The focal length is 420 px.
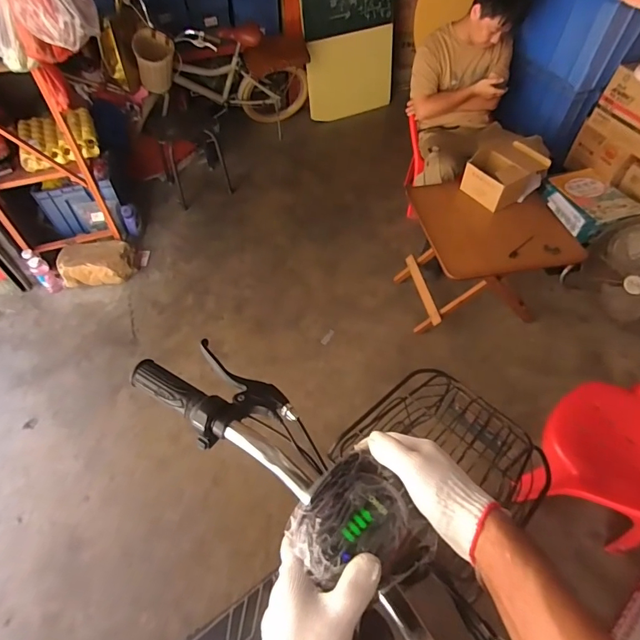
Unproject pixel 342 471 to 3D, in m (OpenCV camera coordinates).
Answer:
(0.021, 0.145, 0.422)

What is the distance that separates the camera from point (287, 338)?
1.738 metres

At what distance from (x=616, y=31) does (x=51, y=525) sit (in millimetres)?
2705

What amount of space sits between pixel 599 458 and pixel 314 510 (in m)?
1.131

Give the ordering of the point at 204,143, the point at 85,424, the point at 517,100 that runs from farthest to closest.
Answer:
the point at 204,143
the point at 517,100
the point at 85,424

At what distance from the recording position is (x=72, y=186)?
1866 mm

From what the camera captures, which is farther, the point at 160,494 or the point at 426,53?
the point at 426,53

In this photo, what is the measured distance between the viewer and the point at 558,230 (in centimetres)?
153.9

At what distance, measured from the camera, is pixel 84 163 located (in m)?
1.704

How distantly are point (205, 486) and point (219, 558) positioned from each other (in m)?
0.209

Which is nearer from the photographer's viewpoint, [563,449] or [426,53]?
[563,449]

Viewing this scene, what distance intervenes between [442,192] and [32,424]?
1737mm

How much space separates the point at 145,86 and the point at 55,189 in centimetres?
80.4

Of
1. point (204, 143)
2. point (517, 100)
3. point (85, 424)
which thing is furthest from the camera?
point (204, 143)

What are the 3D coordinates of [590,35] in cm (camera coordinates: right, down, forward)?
(109.7, -116.1, 164.4)

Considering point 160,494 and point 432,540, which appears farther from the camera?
point 160,494

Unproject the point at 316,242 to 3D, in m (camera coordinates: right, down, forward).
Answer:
(-0.024, -0.412, 2.143)

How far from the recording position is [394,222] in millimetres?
2268

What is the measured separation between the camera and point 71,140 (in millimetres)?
1584

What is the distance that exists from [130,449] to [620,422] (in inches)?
61.03

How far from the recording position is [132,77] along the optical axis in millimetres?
2139

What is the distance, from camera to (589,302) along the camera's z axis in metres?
1.853

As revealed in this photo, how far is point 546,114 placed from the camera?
6.377ft
